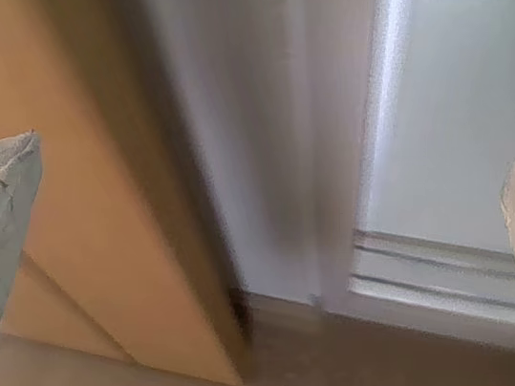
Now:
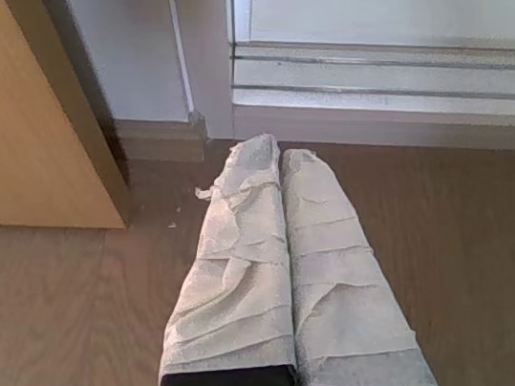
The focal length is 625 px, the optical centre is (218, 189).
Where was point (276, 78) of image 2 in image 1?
[394, 273]
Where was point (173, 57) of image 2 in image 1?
[305, 266]
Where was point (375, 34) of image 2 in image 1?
[491, 243]
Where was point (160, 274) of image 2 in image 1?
out of view
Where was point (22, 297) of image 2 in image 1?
out of view
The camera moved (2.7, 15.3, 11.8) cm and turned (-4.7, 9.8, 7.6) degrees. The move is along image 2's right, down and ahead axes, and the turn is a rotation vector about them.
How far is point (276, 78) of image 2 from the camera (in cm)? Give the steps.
In image 1: (394, 273)
Lens distortion: small
With the camera's turn undone = (394, 273) rotated by (4.7, -9.8, -7.6) degrees = (288, 203)
Disparity in y = 203 − 78 = 125 px
Pixels from centre = 203 − 189 = 14 px
Depth = (focal length × move down − pixels from centre × move ahead) ÷ disparity = (625 × 15.3 − 14 × 11.8) ÷ 125 = (9562.5 − 165.2) ÷ 125 = 9397.3 ÷ 125 = 75.2 cm
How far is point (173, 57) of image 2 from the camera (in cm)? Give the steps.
In image 1: (305, 266)
Lens distortion: small
With the camera's turn undone = (305, 266) rotated by (4.7, -9.8, -7.6) degrees = (203, 209)
Disparity in y = 209 − 57 = 152 px
Pixels from centre = 209 − 189 = 20 px
Depth = (focal length × move down − pixels from centre × move ahead) ÷ disparity = (625 × 15.3 − 20 × 11.8) ÷ 152 = (9562.5 − 236) ÷ 152 = 9326.5 ÷ 152 = 61.4 cm
